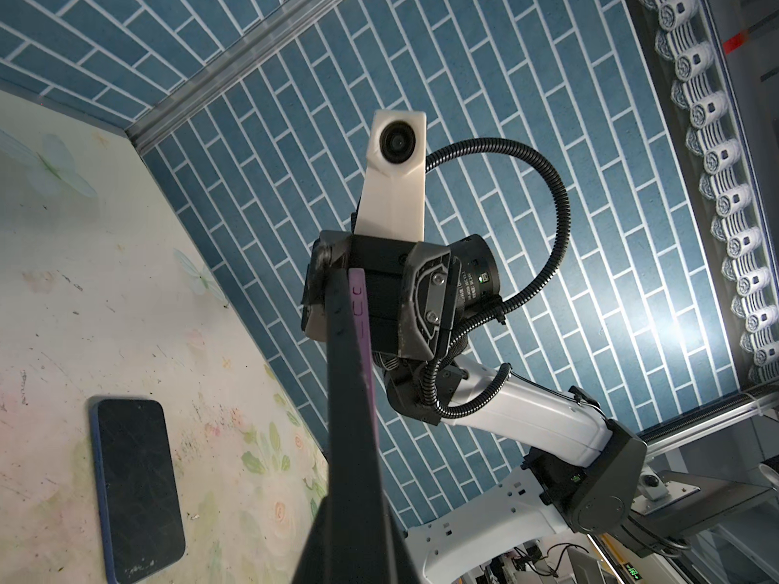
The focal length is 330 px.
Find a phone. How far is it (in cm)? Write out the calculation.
Location: (138, 500)
Edge pixels: (98, 493), (175, 484)
Apparent size = √((175 - 98)² + (493 - 484)²) = 78 px
Actual size ≈ 6.9 cm
Distance from the camera = focal length · actual size / apparent size = 330 · 6.9 / 78 = 29.2 cm
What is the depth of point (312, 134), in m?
0.614
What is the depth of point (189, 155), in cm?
63.8
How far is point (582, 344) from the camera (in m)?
0.671
